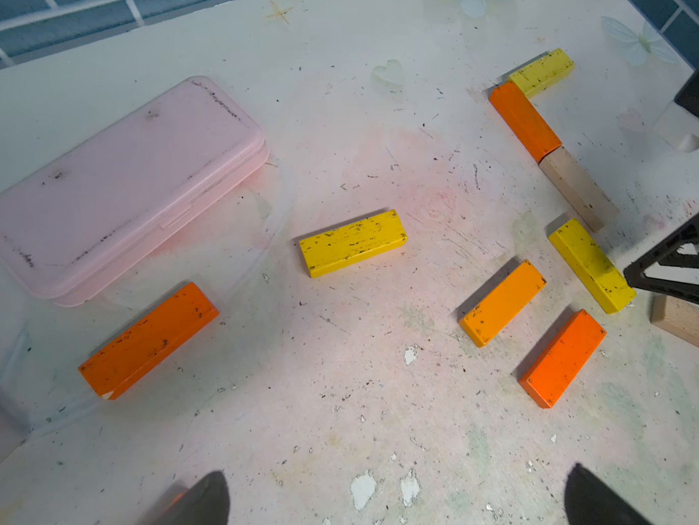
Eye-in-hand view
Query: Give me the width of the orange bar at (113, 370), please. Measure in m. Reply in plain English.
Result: Just about 0.031 m.
